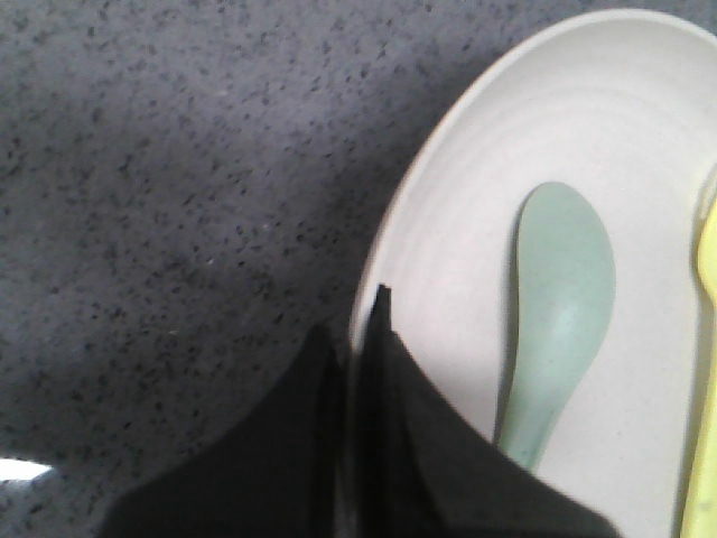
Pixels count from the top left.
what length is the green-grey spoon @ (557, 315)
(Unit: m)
roughly 0.09 meters
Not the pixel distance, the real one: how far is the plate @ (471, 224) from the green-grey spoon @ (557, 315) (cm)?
roughly 5 centimeters
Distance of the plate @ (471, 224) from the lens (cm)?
roughly 17 centimeters
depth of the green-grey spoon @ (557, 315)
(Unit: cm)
roughly 19 centimeters
